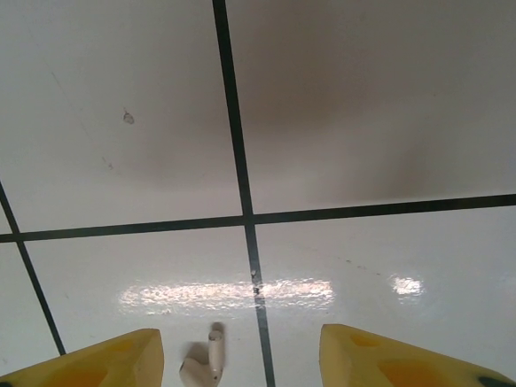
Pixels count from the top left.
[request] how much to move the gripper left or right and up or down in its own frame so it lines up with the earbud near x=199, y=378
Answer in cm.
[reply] Left 1.6 cm, down 6.0 cm.
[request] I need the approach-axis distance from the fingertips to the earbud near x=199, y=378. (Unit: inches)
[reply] Approx. 1.5 in.
